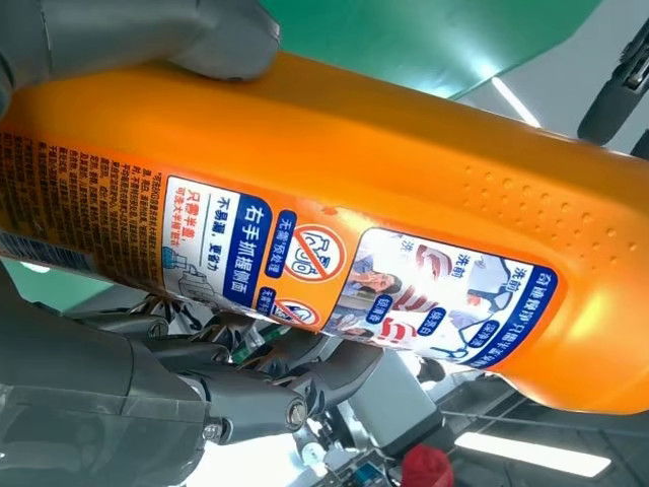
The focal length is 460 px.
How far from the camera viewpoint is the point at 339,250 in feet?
0.38

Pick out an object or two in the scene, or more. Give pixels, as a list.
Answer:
- orange plastic bottle (421, 182)

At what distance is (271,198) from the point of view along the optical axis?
0.11 meters

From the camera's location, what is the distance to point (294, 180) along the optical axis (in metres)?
0.11

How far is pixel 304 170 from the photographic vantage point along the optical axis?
0.11m

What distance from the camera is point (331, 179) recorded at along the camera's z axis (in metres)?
0.11

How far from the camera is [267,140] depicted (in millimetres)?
110
